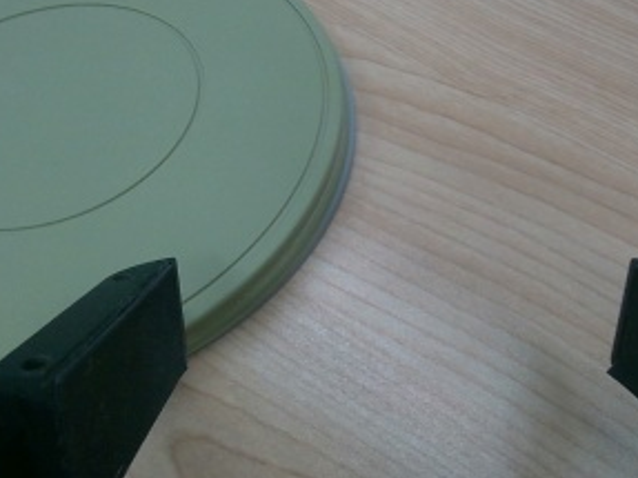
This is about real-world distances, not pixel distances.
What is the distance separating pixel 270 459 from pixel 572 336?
7.8cm

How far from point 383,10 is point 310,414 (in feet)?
0.47

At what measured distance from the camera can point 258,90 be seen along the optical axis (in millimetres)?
142

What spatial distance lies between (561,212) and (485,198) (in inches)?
0.84

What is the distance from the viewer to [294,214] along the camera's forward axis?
125 millimetres

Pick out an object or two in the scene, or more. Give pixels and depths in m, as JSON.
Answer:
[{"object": "green plate", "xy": [74, 147], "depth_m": 0.133}]

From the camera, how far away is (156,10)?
15.7 centimetres

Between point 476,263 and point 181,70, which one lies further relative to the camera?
point 181,70

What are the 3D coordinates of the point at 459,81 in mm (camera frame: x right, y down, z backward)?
(46, -52, -156)

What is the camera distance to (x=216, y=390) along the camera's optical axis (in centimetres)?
11.4

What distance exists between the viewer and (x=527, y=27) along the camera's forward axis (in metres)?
0.17

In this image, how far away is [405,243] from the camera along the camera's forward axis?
129 mm

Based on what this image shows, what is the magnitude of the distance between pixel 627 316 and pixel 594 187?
64 mm

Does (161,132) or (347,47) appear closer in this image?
(161,132)

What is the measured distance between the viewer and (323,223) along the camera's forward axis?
0.13 metres

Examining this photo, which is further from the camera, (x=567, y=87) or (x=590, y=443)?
(x=567, y=87)

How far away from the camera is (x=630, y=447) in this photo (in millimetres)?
102

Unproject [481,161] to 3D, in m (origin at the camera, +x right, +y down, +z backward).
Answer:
(0.048, -0.023, -0.141)
